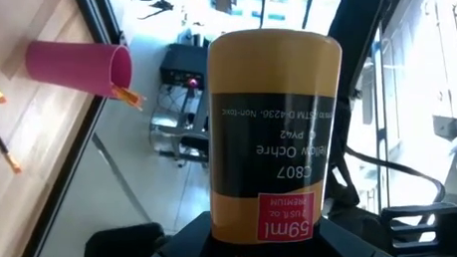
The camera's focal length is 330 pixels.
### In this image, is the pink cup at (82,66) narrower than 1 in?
No

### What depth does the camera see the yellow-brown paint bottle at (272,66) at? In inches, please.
~2.9 in

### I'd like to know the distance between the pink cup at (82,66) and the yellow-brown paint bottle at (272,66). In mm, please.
~439 mm

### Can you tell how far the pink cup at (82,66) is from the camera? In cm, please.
~43.8 cm

